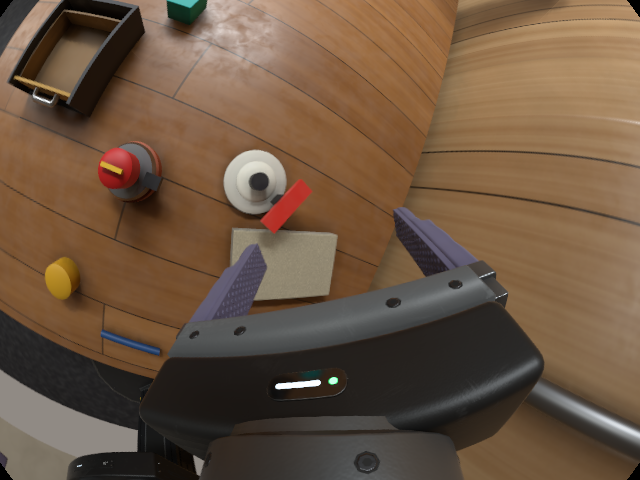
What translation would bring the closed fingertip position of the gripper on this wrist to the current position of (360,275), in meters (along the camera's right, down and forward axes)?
(0.100, 0.093, 0.417)

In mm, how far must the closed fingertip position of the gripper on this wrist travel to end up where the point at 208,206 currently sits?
304

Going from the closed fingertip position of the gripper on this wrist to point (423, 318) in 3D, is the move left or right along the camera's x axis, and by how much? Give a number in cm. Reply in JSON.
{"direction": "right", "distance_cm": 2.2}

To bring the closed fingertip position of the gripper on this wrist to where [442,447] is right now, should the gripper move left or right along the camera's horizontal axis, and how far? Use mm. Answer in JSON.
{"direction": "right", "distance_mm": 18}

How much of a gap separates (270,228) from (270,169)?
0.114 metres

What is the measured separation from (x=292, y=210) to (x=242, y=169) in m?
0.118

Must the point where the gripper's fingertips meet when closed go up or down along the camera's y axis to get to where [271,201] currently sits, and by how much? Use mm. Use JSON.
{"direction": "up", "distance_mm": 70}

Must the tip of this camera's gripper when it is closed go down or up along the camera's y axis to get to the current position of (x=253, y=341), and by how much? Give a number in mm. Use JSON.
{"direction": "down", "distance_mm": 31}

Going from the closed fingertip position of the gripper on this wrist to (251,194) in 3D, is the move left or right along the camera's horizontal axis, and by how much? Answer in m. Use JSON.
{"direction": "left", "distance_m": 0.129}

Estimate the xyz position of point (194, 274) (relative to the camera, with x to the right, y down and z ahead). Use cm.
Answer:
(-24.3, 6.7, 40.7)

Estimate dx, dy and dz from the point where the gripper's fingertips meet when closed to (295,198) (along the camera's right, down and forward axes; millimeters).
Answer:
(-48, -71, 211)

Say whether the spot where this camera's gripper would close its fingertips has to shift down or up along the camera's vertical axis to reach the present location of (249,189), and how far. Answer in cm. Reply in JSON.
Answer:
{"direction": "up", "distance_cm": 9.1}

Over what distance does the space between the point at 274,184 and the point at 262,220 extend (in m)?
0.082

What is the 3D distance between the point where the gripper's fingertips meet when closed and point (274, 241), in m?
0.272

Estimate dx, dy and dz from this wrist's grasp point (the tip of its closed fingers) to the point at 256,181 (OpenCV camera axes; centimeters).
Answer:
(-11.4, -10.0, 19.6)

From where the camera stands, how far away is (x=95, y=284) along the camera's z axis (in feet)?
1.000

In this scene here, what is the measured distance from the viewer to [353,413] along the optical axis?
37 millimetres

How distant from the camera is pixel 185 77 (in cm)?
31.2

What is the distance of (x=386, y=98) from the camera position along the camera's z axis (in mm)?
526

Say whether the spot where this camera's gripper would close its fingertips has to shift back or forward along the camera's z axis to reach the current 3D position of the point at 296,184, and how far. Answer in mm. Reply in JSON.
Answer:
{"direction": "forward", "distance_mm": 208}
